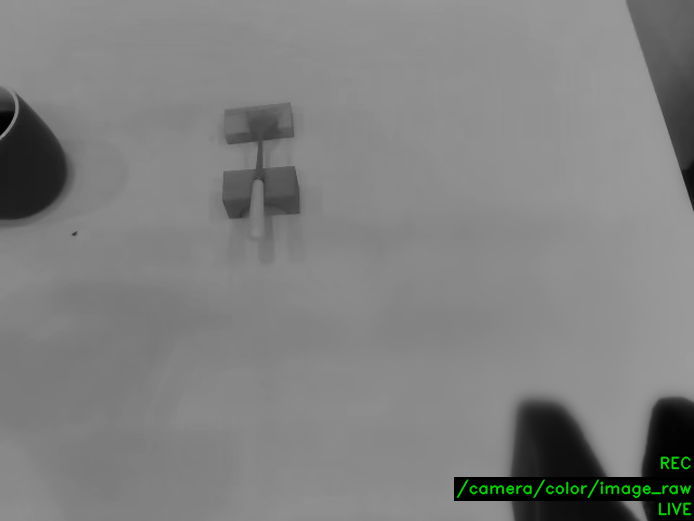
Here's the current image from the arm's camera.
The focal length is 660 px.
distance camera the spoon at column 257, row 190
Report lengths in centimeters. 57.1
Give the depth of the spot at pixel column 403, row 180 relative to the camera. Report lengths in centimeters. 60.9
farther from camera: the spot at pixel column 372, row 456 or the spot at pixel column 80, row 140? spot at pixel column 80, row 140
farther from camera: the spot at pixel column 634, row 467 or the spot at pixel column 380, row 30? spot at pixel column 380, row 30
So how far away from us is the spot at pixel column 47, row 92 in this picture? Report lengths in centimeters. 66.9
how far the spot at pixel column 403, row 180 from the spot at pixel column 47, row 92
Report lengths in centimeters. 37.1
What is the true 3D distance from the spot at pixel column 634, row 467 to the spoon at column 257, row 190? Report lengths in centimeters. 36.5
